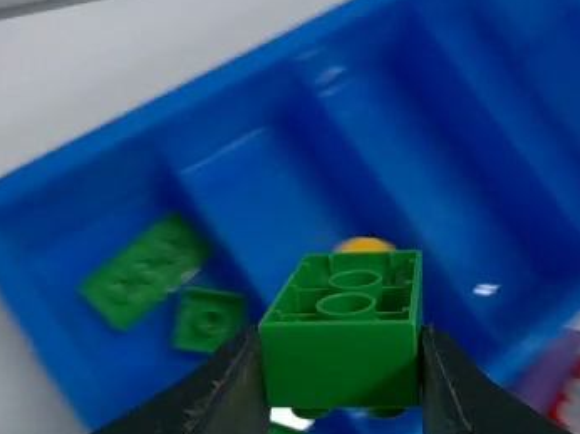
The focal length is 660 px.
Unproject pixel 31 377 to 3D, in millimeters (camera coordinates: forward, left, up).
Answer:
(345, 130, -82)

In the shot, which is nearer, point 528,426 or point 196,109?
point 528,426

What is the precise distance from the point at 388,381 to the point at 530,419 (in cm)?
4.5

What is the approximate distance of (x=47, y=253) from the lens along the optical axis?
355mm

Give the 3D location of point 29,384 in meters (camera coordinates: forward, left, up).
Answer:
(0.344, 0.130, -0.085)

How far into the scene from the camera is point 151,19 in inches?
16.26

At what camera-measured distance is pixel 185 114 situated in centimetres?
31.7

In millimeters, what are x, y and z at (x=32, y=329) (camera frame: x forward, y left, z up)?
(273, 102, -45)

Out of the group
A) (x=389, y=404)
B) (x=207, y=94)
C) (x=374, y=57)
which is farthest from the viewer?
(x=374, y=57)

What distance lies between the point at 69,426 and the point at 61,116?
16.9 centimetres

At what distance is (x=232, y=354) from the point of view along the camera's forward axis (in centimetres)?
12.3

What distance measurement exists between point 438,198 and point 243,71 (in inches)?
5.94

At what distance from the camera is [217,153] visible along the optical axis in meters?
0.39

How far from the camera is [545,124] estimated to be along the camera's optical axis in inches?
16.88

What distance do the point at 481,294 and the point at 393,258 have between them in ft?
0.79

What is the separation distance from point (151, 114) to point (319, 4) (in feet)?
0.58

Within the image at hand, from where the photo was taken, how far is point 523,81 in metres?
0.44

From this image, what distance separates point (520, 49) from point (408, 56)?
86 millimetres

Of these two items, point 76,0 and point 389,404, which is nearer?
point 389,404

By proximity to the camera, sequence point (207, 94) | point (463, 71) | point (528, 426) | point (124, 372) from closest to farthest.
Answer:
point (528, 426)
point (207, 94)
point (124, 372)
point (463, 71)

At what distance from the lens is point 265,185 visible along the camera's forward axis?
38.7 centimetres

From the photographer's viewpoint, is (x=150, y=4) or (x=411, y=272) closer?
(x=411, y=272)

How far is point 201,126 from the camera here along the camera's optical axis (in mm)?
343
